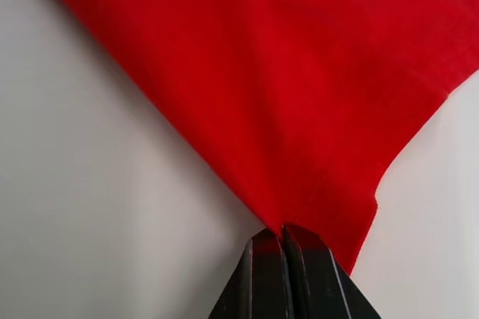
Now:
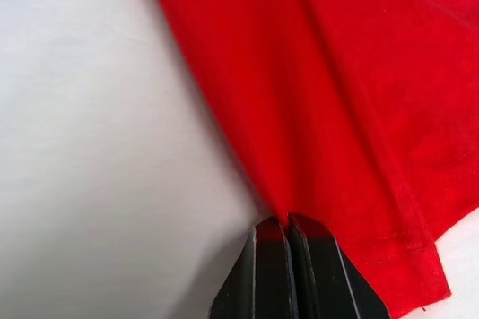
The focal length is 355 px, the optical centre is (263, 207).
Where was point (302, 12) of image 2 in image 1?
out of view
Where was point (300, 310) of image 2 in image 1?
on the gripper
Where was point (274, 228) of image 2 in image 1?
on the gripper
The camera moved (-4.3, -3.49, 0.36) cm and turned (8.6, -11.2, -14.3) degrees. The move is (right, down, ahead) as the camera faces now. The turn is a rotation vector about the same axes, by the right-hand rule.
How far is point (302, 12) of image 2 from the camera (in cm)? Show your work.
Match in image 1: out of view, so can't triangulate
Depth by eye ≈ 11.5 cm
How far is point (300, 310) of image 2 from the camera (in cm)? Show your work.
Match in image 1: it moves with the camera, so can't triangulate
Depth by eye ≈ 6.5 cm
